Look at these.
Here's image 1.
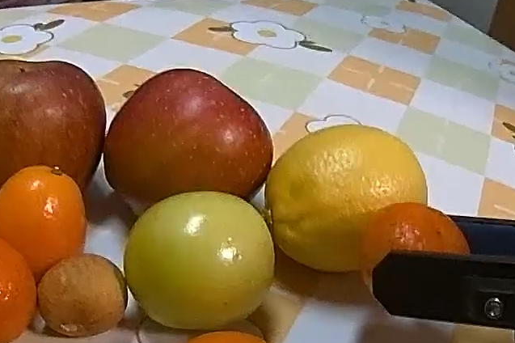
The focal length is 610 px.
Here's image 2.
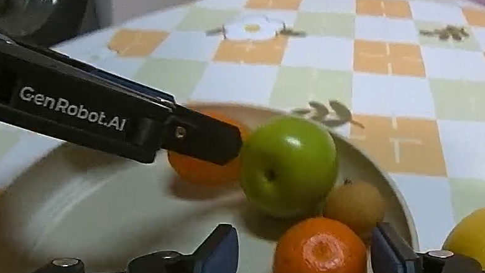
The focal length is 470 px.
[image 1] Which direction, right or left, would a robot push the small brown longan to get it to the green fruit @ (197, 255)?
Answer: right
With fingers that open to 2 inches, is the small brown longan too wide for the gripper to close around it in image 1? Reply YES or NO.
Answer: NO
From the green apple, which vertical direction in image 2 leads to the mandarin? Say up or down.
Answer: down
